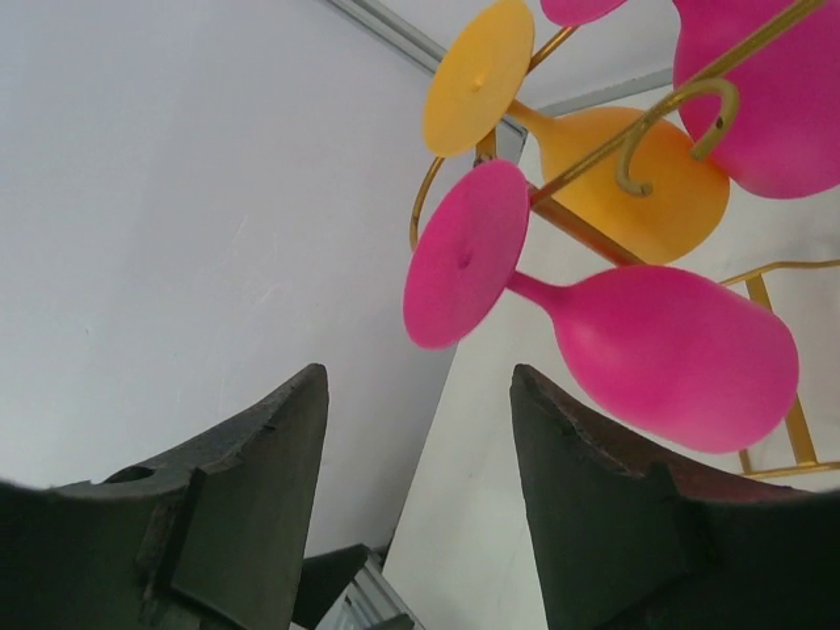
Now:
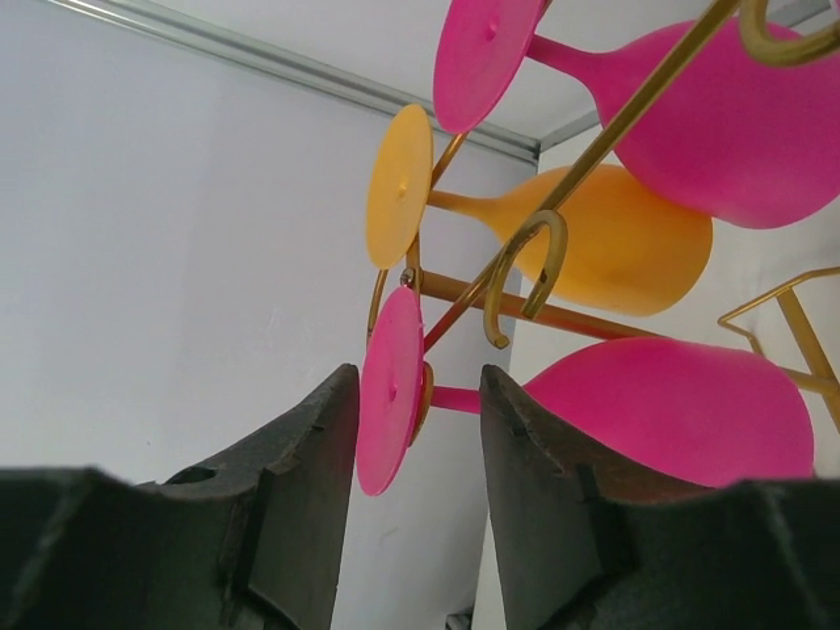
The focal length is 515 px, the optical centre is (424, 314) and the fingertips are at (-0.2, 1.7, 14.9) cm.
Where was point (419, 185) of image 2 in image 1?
[505, 79]
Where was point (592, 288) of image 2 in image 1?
[618, 222]
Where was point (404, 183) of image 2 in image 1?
[481, 78]
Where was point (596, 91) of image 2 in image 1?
[690, 27]
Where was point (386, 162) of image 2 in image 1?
[460, 56]
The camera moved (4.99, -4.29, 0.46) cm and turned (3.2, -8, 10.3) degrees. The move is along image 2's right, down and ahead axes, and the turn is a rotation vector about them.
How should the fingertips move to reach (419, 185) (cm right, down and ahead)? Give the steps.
Match in image 1: (505, 79)
Lens distortion: small
With the camera's turn undone = (505, 79) rotated by (-3.2, 8, -10.3) degrees = (536, 90)
Shift in x = 536 - 419 = 117 px
Pixels from centre = 536 - 424 = 112 px
Depth = (focal length · move right - pixels from centre · move ahead) / shift = (515 · 4.99 - 112 · 0.46) / 117 = (2569.85 - 51.52) / 117 = 2518.33 / 117 = 21.5 cm
Right of the camera = (x - centre x) · depth / focal length = (419 - 424) · 21.5 / 515 = -0.2 cm
Down from the camera = (y - centre y) · depth / focal length = (185 - 314) · 21.5 / 515 = -5.4 cm
Offset = (right, down, depth) - fingertips = (-0.2, -5.4, 21.5) - (-0.2, 1.7, 14.9) = (0.0, -7.1, 6.6) cm
Is that point where the fingertips would close? no
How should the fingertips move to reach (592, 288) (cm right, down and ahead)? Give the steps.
Match in image 1: (618, 222)
Lens distortion: small
With the camera's turn undone = (618, 222) rotated by (-3.2, 8, -10.3) degrees = (684, 205)
Shift in x = 684 - 592 = 92 px
Pixels from centre = 684 - 424 = 260 px
Depth = (focal length · move right - pixels from centre · move ahead) / shift = (515 · 4.99 - 260 · 0.46) / 92 = (2569.85 - 119.6) / 92 = 2450.25 / 92 = 26.6 cm
Right of the camera = (x - centre x) · depth / focal length = (592 - 424) · 26.6 / 515 = 8.7 cm
Down from the camera = (y - centre y) · depth / focal length = (288 - 314) · 26.6 / 515 = -1.3 cm
Offset = (right, down, depth) - fingertips = (8.7, -1.3, 26.6) - (-0.2, 1.7, 14.9) = (8.9, -3.0, 11.7) cm
Is that point where the fingertips would close? no
